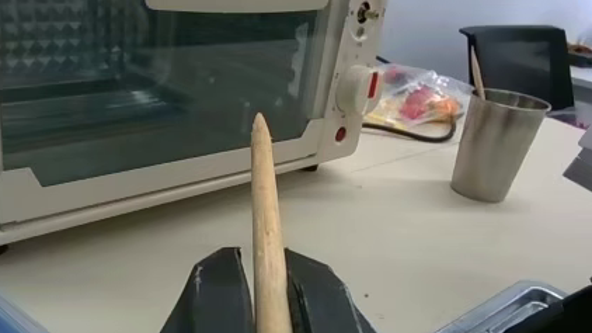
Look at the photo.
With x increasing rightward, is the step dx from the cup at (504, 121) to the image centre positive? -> no
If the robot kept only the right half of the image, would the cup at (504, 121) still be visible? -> yes
